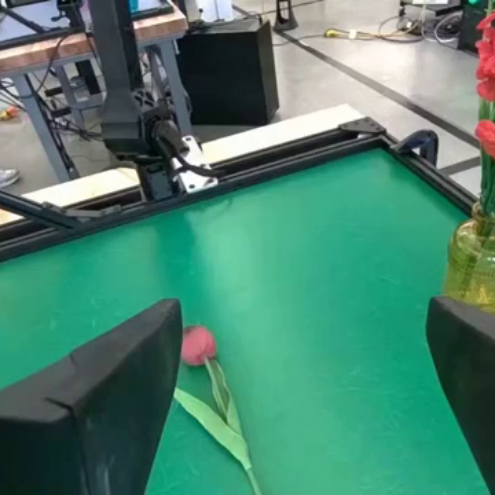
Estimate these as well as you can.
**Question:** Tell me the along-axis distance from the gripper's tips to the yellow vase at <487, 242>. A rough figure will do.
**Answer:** Around 28 cm to go.

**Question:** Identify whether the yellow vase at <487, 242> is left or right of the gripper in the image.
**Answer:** Right, that's it.

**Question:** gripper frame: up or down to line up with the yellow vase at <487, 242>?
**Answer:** Go down.

